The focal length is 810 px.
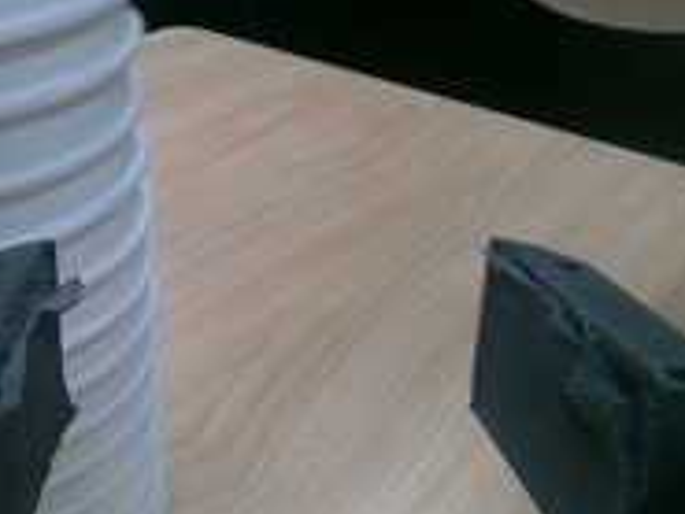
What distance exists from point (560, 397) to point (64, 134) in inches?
4.18

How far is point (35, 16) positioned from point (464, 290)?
272mm

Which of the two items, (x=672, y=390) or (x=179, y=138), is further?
(x=179, y=138)

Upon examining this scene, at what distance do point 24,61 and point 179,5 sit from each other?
57.79 inches

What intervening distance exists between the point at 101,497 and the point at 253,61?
0.462 metres

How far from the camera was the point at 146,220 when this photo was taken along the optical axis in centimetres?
18.8

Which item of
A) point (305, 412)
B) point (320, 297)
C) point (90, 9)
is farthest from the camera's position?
point (320, 297)

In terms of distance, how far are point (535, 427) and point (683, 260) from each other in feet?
1.169

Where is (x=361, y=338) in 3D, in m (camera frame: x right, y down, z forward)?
(0.006, 0.034, 0.342)

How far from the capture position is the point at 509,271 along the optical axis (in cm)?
10.0

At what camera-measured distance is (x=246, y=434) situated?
288mm

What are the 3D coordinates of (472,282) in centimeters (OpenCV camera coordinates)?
(5.7, 1.2, 38.5)

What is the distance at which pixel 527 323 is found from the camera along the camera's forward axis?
0.314 feet

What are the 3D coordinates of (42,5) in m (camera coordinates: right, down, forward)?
(-0.054, -0.045, 0.137)

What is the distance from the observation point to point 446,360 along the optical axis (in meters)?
0.336

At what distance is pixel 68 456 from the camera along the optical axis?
0.622 ft

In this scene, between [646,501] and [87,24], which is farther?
[87,24]

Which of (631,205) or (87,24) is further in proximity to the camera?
(631,205)

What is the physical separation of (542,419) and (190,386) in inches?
9.03

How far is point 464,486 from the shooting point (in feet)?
0.924

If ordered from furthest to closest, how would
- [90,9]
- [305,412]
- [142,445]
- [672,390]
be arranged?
1. [305,412]
2. [142,445]
3. [90,9]
4. [672,390]

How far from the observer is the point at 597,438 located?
0.083 m

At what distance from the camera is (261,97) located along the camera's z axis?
55.4 cm
